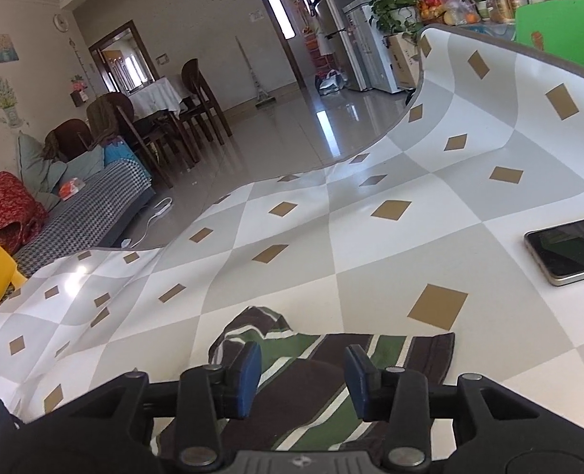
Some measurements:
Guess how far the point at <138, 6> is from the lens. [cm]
365.3 centimeters.
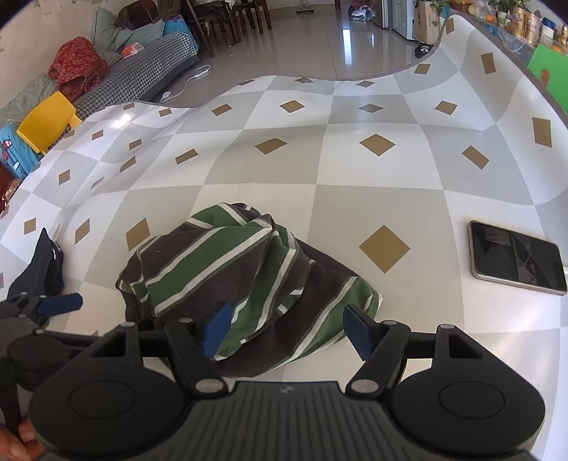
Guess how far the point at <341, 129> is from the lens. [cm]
41.5 centimeters.
